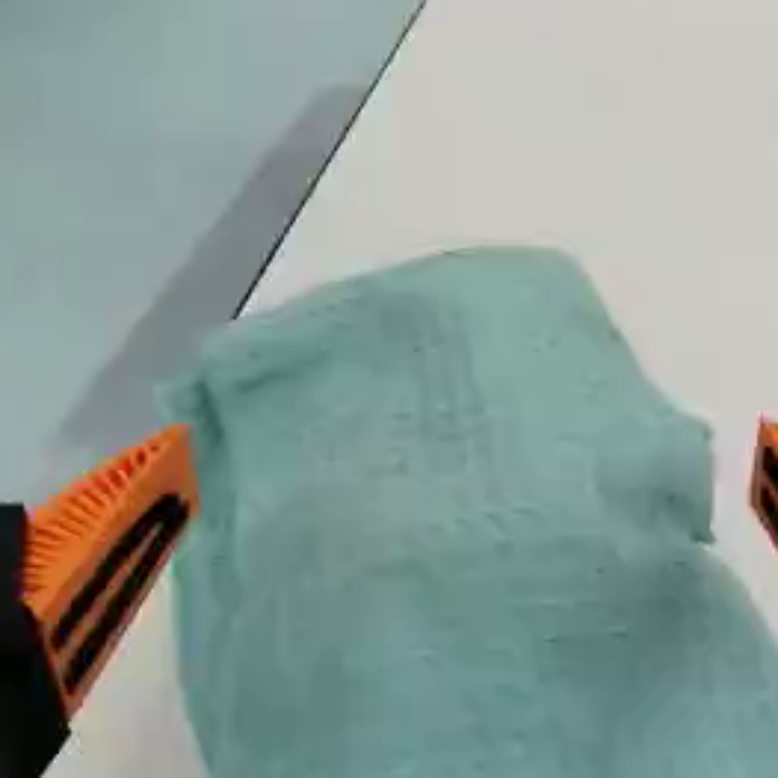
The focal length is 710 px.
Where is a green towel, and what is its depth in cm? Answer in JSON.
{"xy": [507, 729], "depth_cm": 14.8}
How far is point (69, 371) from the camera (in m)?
1.140
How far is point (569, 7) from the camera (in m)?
0.379
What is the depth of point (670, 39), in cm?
36.5
